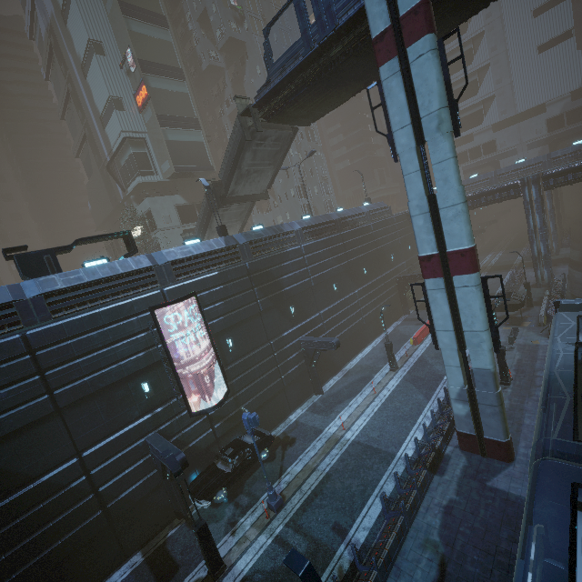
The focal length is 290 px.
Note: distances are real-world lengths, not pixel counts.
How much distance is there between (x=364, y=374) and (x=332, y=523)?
515 inches

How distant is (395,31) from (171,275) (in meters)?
15.3

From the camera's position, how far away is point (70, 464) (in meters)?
12.8

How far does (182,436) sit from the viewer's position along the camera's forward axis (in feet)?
53.4

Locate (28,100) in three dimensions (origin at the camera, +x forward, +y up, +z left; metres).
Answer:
(71.69, 46.93, 64.63)

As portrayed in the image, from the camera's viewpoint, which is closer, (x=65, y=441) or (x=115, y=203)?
(x=65, y=441)

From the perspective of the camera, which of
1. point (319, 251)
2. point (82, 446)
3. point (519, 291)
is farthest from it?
point (519, 291)

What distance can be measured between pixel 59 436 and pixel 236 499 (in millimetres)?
9275

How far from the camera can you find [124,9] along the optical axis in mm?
32250

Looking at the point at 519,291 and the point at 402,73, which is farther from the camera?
the point at 519,291

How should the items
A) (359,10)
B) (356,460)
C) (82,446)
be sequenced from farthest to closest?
(356,460)
(82,446)
(359,10)

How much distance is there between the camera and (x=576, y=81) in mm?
51594

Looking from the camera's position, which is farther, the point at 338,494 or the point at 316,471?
the point at 316,471

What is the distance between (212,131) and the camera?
5381 cm

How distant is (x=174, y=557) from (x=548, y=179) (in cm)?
4225

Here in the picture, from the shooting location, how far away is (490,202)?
32.7m

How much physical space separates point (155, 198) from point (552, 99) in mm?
71819

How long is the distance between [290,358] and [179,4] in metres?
57.5

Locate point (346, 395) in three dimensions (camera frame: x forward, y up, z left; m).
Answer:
(22.58, -8.08, -4.27)

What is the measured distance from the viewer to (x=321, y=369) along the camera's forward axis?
82.2 ft

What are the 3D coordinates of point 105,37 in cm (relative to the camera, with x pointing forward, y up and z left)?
(3328, 2897, 2127)

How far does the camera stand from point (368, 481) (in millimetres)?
14562

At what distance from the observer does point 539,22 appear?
5228 cm
